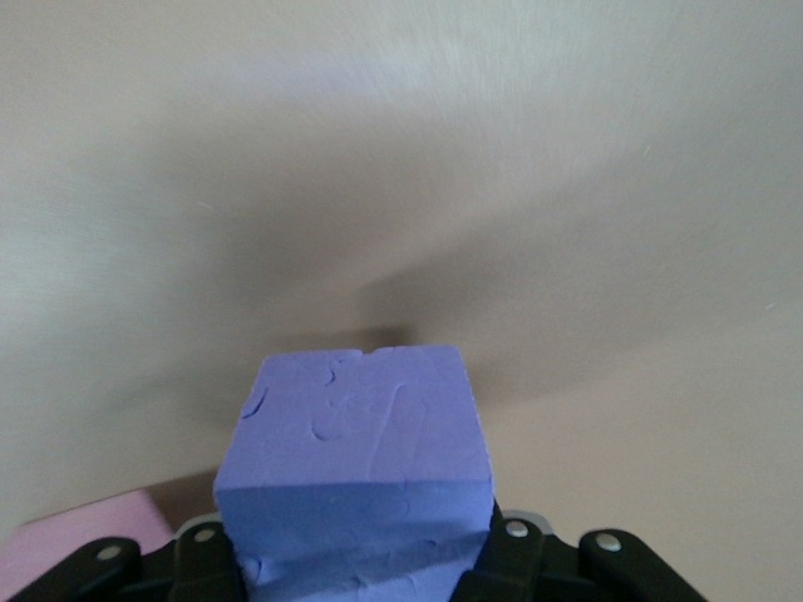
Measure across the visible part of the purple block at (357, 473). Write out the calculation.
Real span ≈ 6.0 cm
Opposite edges: (218, 473), (491, 473)
Span in pixels = 491 - 218 = 273 px
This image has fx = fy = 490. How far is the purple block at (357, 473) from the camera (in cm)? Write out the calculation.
Distance from the camera = focal length * real span / span in pixels = 490 * 6.0 / 273 = 10.8 cm
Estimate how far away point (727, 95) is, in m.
0.174
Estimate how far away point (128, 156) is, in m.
0.171
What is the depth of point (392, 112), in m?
0.170
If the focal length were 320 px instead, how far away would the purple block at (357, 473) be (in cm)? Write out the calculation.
Distance from the camera = focal length * real span / span in pixels = 320 * 6.0 / 273 = 7.0 cm
